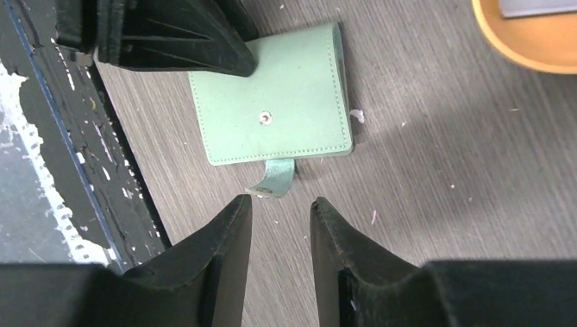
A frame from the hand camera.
Need the closer of the surface at [440, 218] and the surface at [68, 219] to the camera. Format: JSON

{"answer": "surface at [440, 218]"}

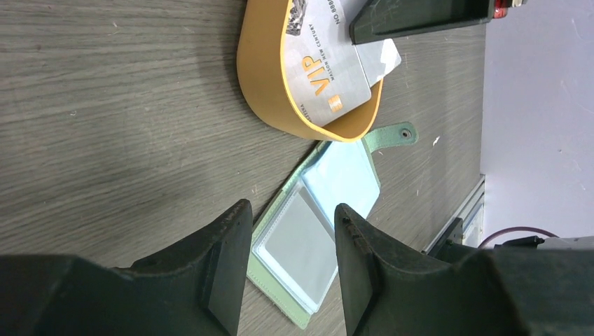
Need the closer of the surface at [28, 200] and the surface at [521, 55] to the camera. Format: JSON

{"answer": "surface at [28, 200]"}

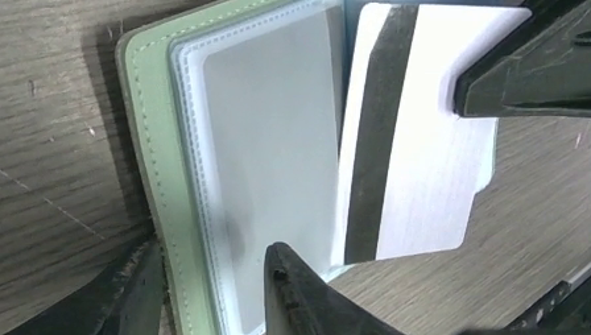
Need the closer of the surface at [56, 313] and the surface at [191, 28] to the camera. Format: JSON

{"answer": "surface at [56, 313]"}

